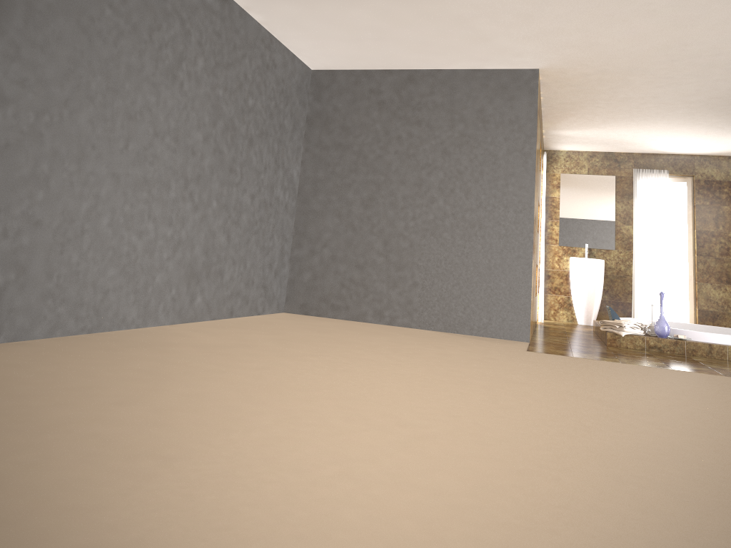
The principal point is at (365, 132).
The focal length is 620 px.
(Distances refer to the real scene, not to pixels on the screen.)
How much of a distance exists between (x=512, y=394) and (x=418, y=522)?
5.57ft

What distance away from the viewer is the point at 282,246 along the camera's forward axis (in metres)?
5.97

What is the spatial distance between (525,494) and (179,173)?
3.30 meters

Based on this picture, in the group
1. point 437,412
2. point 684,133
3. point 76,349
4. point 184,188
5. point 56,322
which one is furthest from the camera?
point 684,133

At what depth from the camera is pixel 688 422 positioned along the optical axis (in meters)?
2.61

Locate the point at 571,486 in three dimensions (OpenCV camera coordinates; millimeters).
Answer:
(544, 939, 1631)

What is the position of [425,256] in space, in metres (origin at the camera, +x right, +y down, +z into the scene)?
(0.56, 1.17, 5.78)

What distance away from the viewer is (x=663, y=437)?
2299mm

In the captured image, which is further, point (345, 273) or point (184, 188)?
point (345, 273)

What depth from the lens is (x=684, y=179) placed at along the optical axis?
889 centimetres

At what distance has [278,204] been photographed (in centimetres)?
585

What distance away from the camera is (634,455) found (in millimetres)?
2002

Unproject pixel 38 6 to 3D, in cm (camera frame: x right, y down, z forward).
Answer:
(-164, -63, 310)

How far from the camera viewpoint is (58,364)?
8.44ft

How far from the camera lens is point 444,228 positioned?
579 centimetres

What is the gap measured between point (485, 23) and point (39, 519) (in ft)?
14.4

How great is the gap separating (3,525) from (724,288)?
9194 mm

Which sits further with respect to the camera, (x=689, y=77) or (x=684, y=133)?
(x=684, y=133)

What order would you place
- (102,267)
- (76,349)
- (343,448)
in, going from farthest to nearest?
1. (102,267)
2. (76,349)
3. (343,448)

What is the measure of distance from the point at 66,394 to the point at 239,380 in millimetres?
712

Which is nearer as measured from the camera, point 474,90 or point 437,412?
point 437,412

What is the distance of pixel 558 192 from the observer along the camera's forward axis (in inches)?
364

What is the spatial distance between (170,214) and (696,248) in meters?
7.41
